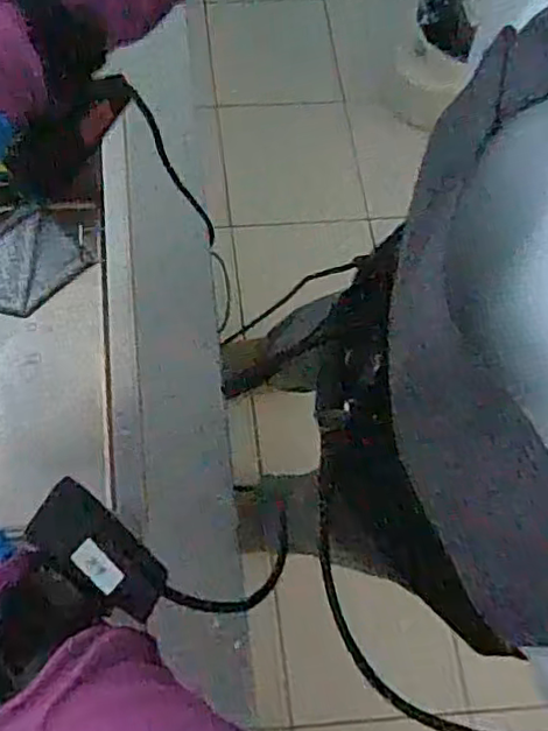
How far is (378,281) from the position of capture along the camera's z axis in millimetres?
433

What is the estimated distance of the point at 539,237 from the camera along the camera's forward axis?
10.18 inches

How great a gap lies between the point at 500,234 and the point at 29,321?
0.621 meters

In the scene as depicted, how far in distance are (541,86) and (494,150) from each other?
31 mm

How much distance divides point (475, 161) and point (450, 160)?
2.0cm

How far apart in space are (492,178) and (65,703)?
272 mm

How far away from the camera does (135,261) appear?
61.3 centimetres

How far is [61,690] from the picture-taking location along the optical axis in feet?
1.005

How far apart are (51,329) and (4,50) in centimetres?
56.8

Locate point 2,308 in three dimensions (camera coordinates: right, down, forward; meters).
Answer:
(-0.319, -0.068, 0.763)

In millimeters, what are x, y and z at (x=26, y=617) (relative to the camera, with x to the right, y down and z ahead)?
(-115, 111, 325)

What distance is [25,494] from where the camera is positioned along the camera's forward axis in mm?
780

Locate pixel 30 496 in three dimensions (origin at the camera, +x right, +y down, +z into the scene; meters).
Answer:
(-0.280, 0.142, 0.783)

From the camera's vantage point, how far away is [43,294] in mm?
775

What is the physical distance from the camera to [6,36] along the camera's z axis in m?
0.236

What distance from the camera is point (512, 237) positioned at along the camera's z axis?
0.272m

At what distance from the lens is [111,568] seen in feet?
1.096
